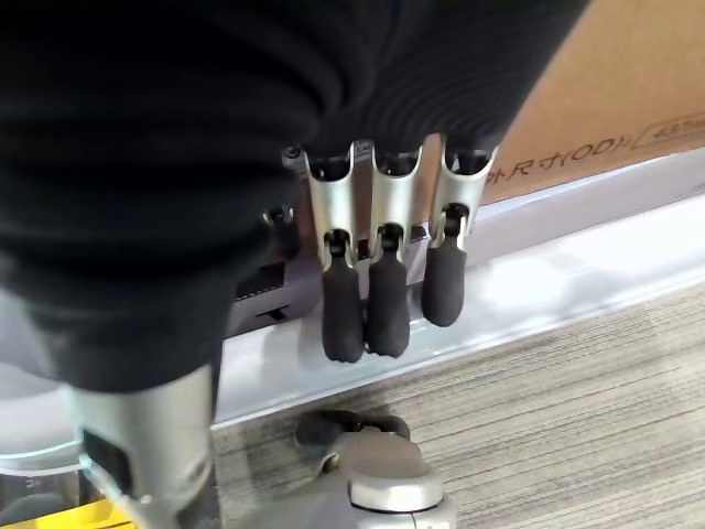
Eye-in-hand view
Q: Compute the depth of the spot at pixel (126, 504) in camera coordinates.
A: 70mm.
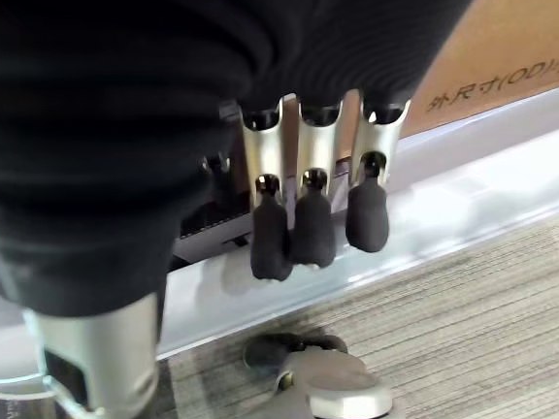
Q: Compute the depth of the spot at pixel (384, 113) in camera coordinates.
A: 112mm.
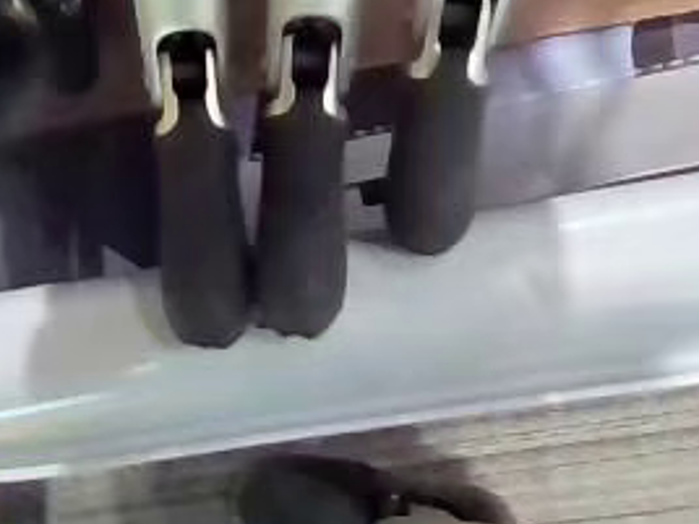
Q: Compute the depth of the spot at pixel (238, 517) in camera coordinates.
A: 639mm.
